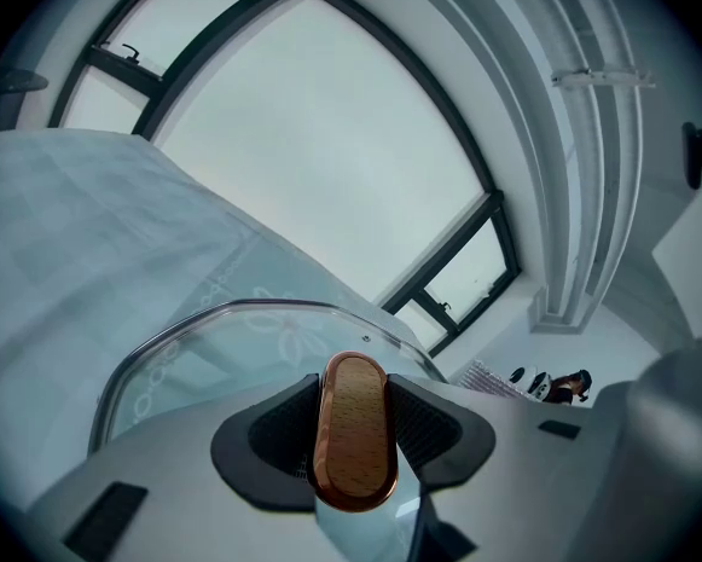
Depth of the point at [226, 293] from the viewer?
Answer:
Close to 226 mm.
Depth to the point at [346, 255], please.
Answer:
Maybe 1014 mm.
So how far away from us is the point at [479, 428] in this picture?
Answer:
Close to 42 mm.
